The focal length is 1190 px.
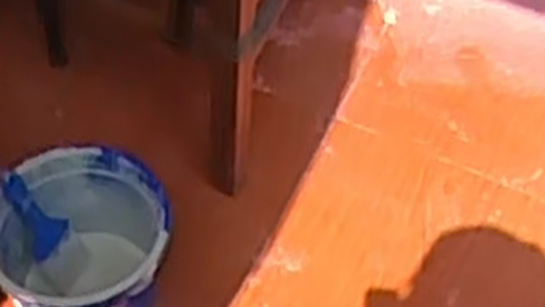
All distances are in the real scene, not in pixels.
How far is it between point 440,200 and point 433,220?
33 mm

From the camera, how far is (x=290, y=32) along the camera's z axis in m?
1.996

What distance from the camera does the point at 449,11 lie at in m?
2.065

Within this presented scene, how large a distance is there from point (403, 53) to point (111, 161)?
62.5 cm

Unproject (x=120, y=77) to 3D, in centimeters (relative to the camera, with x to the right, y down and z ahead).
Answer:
(-22.1, -11.1, 174.8)

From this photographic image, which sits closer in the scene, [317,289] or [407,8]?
[317,289]

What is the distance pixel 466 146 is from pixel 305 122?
25.9 cm

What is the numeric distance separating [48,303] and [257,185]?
46.6 centimetres

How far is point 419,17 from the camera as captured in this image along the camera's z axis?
2055 mm

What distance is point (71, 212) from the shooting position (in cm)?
175.2

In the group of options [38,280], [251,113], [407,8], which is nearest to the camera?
[38,280]

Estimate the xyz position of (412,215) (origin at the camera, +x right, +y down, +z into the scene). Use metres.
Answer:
(0.214, 0.096, 1.826)

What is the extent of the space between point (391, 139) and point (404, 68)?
16.1cm

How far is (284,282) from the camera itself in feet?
5.753

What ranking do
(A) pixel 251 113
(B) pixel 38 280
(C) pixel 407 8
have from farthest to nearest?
(C) pixel 407 8
(A) pixel 251 113
(B) pixel 38 280

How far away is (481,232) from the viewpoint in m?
1.790

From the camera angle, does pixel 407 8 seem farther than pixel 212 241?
Yes

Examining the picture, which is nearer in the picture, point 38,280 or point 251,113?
point 38,280

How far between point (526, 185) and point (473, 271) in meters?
0.195

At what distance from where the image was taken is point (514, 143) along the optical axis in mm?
1900

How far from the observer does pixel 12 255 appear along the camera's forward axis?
1.637 meters

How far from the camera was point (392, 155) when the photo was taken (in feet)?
6.142

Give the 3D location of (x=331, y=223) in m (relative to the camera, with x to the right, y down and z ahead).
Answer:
(0.090, 0.107, 1.826)
